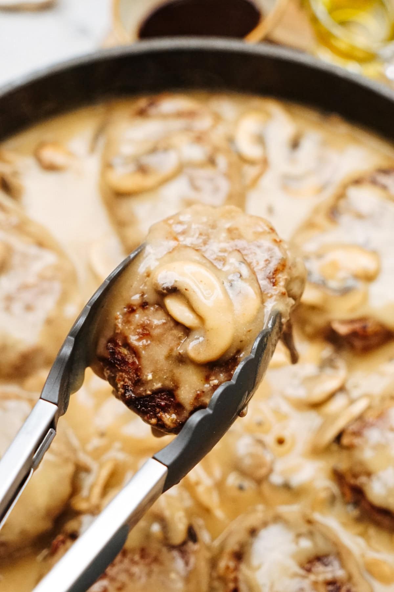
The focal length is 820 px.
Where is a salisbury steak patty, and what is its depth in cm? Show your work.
Position in the image: (192, 310)
Edges: (124, 401), (261, 218)
Size in pixels = √((261 − 124)² + (401 − 218)²) = 229 px
Actual size ≈ 9.0 cm
Distance from the camera = focal length × actual size ÷ size in pixels = 820 × 9.0 ÷ 229 = 32.2 cm
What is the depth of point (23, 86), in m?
0.457
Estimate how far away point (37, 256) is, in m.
0.425
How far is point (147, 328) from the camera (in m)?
0.323
